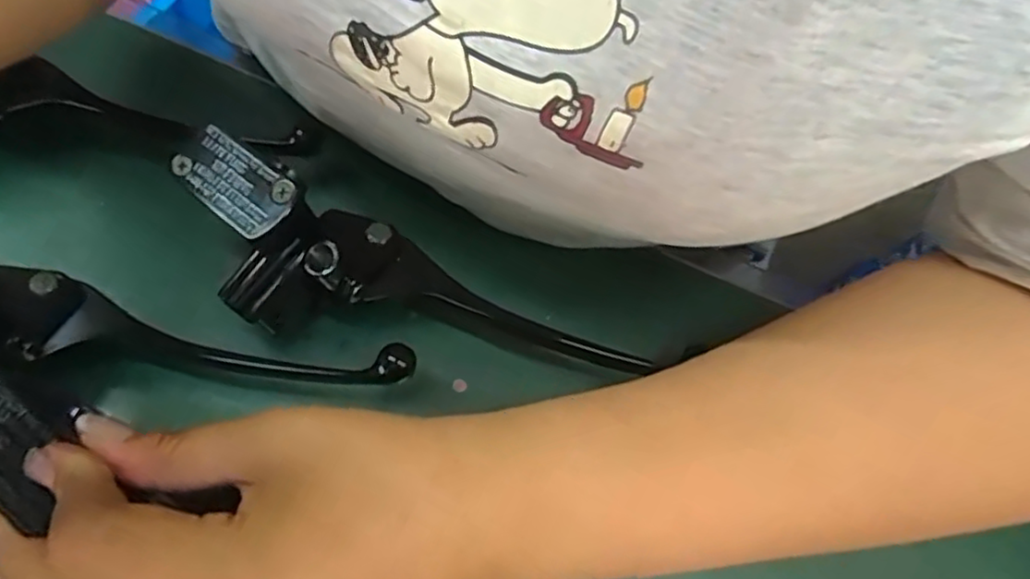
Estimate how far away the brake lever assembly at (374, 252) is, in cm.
25.8
